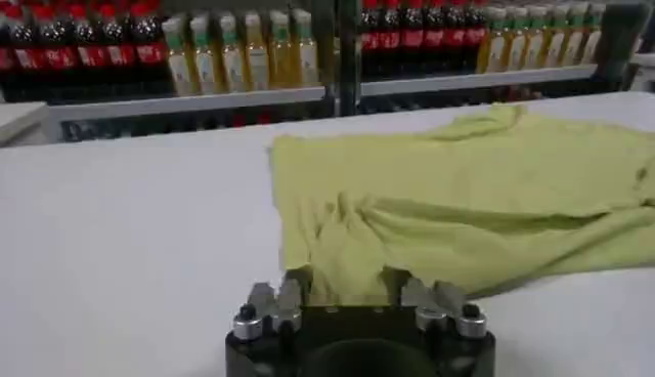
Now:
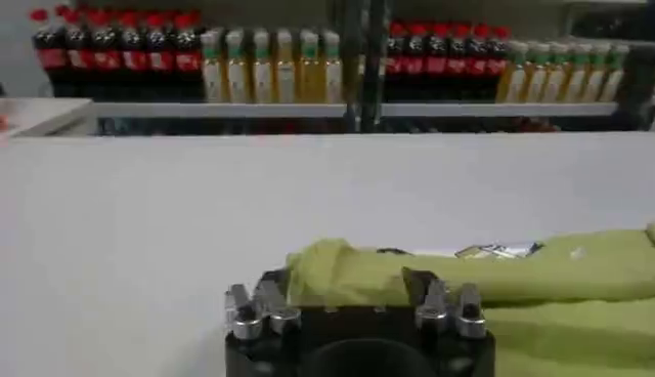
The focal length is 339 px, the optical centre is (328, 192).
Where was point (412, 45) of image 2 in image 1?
[388, 19]
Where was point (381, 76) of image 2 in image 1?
[358, 53]
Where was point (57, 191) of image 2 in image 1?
[2, 211]
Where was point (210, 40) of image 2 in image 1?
[172, 28]
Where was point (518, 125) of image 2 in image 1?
[500, 95]
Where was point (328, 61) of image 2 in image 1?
[301, 43]
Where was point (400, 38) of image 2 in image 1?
[375, 11]
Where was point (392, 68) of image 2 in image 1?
[368, 44]
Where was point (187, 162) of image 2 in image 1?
[154, 164]
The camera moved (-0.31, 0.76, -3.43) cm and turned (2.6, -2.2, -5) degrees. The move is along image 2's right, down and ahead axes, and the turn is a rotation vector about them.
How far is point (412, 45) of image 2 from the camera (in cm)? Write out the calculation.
Match in image 1: (388, 19)
Lens distortion: small
With the camera's turn undone = (388, 19) rotated by (-2.6, 2.2, 5) degrees = (414, 43)
Shift in x = 414 - 412 = 2 px, too small to triangulate
Estimated depth ~ 104.1 cm
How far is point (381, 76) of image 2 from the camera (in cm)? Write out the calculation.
Match in image 1: (358, 53)
Lens distortion: small
With the camera's turn undone = (358, 53) rotated by (-2.6, 2.2, 5) degrees = (382, 74)
Shift in y = 74 - 76 = -2 px, too small to triangulate
Estimated depth ~ 95.6 cm
